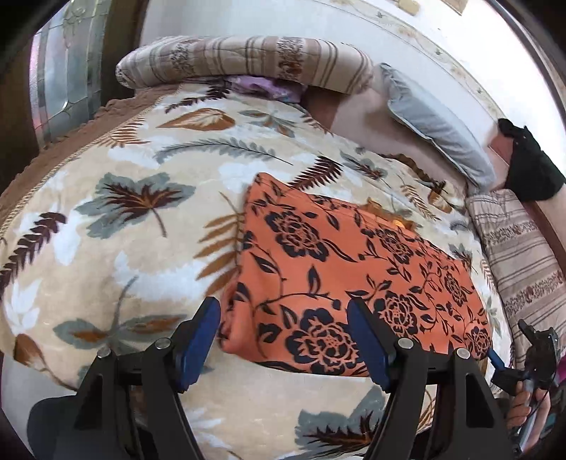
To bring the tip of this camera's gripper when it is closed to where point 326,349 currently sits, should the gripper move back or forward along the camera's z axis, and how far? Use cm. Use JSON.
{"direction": "forward", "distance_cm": 4.4}

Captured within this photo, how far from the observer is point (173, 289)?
184 millimetres

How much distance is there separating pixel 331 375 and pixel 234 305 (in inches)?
4.35

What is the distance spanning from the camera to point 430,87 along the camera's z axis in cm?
61.1

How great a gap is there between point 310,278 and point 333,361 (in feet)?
0.282

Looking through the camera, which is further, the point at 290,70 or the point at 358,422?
the point at 290,70

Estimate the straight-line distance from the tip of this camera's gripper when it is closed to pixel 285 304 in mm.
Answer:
64

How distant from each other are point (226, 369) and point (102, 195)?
0.262 m

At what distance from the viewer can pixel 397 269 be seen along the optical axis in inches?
10.86

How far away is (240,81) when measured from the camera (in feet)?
1.503

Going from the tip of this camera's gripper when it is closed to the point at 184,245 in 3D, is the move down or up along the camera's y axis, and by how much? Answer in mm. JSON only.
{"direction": "up", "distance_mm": 32}

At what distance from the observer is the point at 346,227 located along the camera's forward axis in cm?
30.0

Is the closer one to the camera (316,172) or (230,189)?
(230,189)

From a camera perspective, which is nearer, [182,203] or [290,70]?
[182,203]

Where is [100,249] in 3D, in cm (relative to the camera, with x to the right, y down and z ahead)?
(-19.5, 0.8, 17.4)

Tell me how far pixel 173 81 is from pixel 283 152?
445 millimetres

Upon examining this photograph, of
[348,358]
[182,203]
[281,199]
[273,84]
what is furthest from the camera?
[273,84]

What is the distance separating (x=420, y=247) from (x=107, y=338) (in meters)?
0.478

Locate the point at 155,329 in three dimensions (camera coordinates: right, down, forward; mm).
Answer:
(-111, 76, 157)

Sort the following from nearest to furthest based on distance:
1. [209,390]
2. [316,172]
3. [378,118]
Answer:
[209,390]
[316,172]
[378,118]

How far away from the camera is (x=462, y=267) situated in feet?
1.226

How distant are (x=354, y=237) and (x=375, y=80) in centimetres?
80.3

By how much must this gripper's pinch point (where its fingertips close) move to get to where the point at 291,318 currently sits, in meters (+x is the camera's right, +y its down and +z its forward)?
(0.009, 0.033, 0.054)

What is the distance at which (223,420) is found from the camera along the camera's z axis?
13.5 cm

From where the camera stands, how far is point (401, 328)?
21.0 centimetres

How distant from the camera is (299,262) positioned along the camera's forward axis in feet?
0.727

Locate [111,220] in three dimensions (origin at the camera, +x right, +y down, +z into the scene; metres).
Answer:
(-0.200, -0.026, 0.196)
